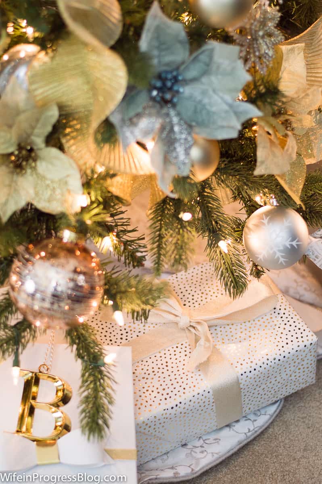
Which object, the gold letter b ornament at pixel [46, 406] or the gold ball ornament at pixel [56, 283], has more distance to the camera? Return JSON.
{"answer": "gold letter b ornament"}
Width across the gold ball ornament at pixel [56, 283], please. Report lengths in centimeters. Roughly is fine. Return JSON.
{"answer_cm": 10}
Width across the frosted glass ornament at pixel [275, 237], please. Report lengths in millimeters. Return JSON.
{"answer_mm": 81}
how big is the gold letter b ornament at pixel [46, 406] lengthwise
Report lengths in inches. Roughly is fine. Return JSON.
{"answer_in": 5}
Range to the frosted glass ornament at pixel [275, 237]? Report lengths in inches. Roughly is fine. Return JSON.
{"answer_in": 31}
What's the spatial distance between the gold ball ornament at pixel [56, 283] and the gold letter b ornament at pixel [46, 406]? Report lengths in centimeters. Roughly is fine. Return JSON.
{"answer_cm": 23}
